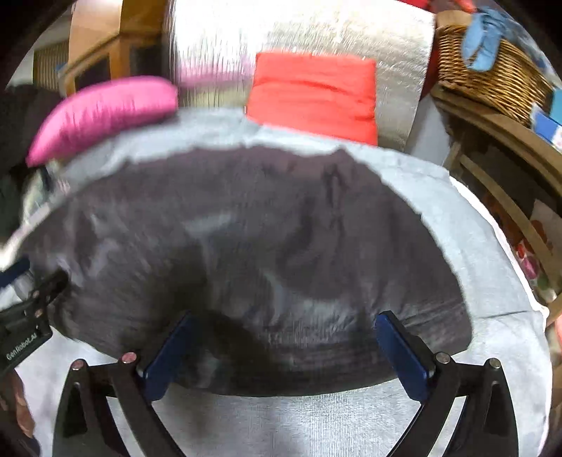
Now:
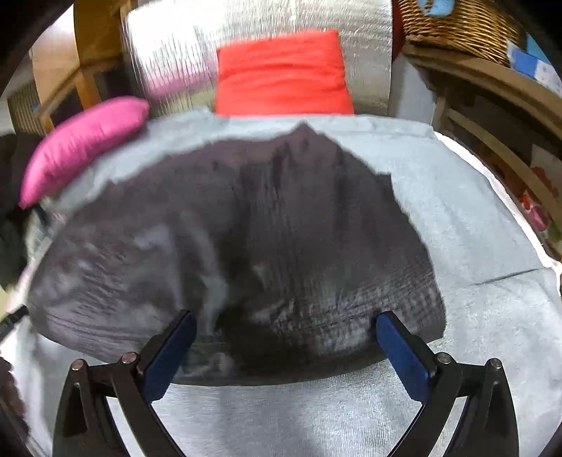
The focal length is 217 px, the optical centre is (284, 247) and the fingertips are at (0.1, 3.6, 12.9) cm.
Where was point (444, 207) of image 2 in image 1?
[459, 250]
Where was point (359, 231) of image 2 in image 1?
[404, 258]
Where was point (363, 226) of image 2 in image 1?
[407, 254]
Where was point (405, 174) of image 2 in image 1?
[429, 215]
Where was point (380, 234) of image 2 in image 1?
[420, 263]
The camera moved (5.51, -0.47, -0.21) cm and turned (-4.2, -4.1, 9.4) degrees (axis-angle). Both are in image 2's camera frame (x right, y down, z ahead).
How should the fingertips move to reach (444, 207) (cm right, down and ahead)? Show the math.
In image 1: (459, 250)
Lens distortion: too large to triangulate
Depth ~ 21.5 cm
Right of the camera ~ 20.2 cm
Down from the camera ~ -4.9 cm
From the fingertips = (right, down, depth) - fingertips = (20.2, -4.9, 21.5) - (0.1, 3.6, 12.9) = (20.1, -8.5, 8.6) cm
Is that point where the fingertips would close? no
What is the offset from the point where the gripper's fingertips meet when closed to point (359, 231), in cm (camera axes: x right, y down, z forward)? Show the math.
In image 1: (404, 258)
Lens distortion: too large to triangulate
Depth ~ 14.5 cm
Right of the camera ~ 5.3 cm
Down from the camera ~ -1.1 cm
From the fingertips = (right, down, depth) - fingertips = (5.3, -1.1, 14.5) - (0.1, 3.6, 12.9) = (5.2, -4.7, 1.6) cm
Is that point where the fingertips would close? no
